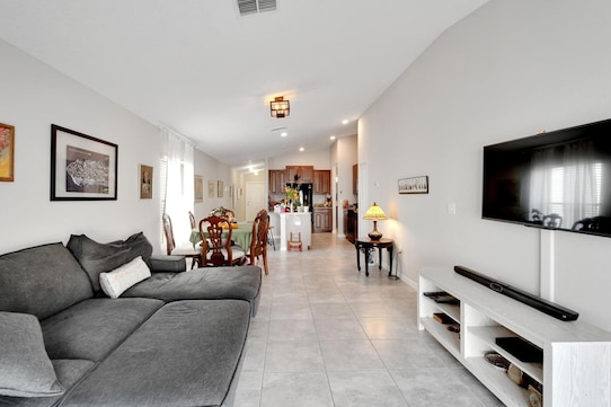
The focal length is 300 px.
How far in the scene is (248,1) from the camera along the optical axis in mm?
2068

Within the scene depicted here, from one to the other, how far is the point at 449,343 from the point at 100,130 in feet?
12.4

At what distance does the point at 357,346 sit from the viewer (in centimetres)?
264

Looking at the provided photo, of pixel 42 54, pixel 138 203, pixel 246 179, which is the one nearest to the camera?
pixel 42 54

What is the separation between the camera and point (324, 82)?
405 cm

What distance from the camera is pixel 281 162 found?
35.4 feet

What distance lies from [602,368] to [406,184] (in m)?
3.07

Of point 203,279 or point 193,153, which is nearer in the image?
point 203,279

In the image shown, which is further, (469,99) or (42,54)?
(469,99)

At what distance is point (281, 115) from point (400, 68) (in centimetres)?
181

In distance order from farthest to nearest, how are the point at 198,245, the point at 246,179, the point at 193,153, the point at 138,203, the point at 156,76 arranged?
1. the point at 246,179
2. the point at 193,153
3. the point at 198,245
4. the point at 138,203
5. the point at 156,76

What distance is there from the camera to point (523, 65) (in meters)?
2.30

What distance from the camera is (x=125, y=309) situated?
217cm

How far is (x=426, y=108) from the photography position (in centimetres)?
378

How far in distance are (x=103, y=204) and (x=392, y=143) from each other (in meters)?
4.11

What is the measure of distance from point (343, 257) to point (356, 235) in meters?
1.10

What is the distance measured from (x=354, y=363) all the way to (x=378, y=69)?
11.6ft

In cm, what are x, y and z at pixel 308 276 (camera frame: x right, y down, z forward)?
(4, 117, 492)

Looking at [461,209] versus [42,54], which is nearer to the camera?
[42,54]

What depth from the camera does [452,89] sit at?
321 centimetres

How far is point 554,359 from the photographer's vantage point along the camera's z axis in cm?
150

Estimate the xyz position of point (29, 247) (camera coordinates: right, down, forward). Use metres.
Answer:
(-2.06, 0.33, 2.23)

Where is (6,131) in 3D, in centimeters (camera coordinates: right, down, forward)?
(-203, -49, 199)
